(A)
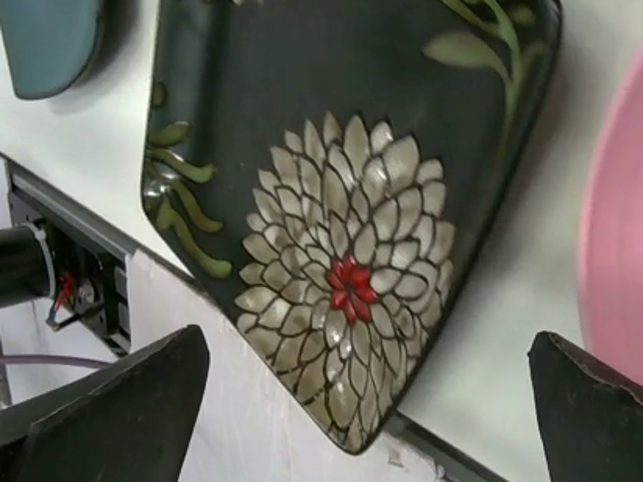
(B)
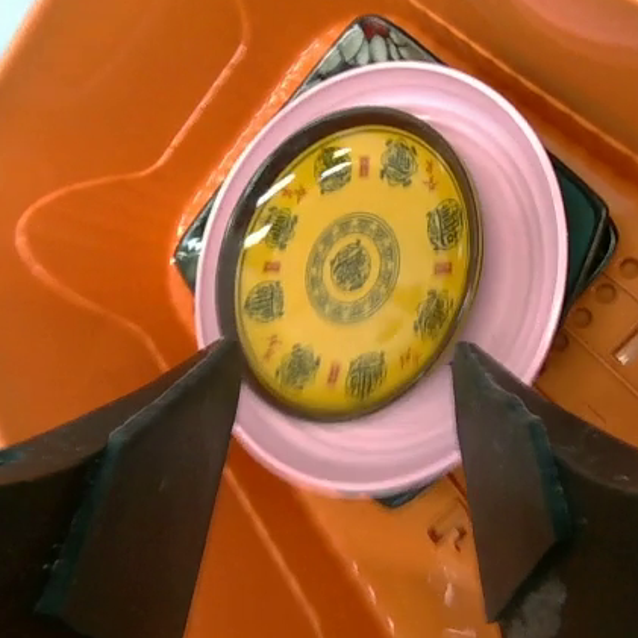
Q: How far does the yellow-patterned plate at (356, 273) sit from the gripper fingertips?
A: Roughly 138 mm
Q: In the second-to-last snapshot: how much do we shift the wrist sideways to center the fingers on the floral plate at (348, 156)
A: Left: 12 mm
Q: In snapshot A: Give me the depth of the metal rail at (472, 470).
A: Roughly 241 mm
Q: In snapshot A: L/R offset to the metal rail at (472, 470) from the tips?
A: Right: 37 mm
